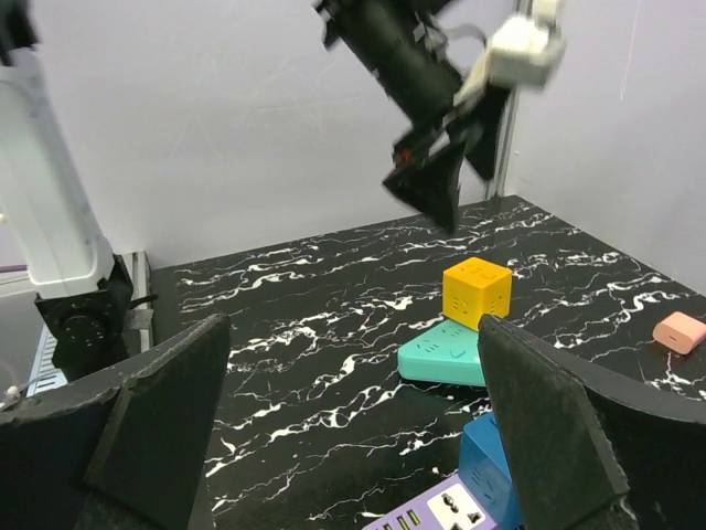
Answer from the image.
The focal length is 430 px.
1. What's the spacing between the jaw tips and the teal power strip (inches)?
~13.6 inches
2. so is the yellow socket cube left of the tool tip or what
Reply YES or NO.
NO
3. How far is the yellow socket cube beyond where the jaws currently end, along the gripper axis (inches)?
~8.3 inches
